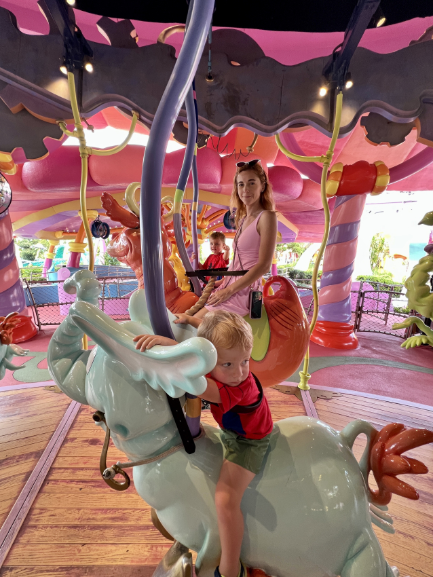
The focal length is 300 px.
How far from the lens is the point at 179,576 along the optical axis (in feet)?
2.09

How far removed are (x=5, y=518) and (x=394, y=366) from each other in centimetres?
328

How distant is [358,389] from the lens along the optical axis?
96.1 inches

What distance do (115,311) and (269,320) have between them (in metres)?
5.53

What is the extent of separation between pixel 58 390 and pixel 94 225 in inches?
117

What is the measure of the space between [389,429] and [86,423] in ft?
5.24

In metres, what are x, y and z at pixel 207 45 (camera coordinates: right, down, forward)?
(-0.05, -1.19, 1.47)

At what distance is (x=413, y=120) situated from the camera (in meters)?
1.53

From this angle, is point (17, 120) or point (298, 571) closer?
point (298, 571)

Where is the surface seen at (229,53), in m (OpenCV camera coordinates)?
(0.06, -1.15, 1.46)

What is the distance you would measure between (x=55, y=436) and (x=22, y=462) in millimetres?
188

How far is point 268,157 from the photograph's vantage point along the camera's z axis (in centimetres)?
421

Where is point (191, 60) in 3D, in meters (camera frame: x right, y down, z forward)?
(-0.04, -0.38, 0.49)

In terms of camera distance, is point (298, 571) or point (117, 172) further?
point (117, 172)

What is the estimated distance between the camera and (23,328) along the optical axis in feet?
12.1

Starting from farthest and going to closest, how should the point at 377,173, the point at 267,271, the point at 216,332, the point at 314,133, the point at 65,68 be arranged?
the point at 314,133, the point at 377,173, the point at 65,68, the point at 267,271, the point at 216,332

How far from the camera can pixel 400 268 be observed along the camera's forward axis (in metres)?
11.5

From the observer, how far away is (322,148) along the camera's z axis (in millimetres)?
3932

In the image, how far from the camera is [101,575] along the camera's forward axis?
2.90 ft

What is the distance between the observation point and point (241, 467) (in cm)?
60

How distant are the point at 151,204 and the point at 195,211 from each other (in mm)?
988

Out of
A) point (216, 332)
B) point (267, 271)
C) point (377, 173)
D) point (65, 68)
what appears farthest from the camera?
point (377, 173)

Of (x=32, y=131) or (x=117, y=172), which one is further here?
(x=117, y=172)
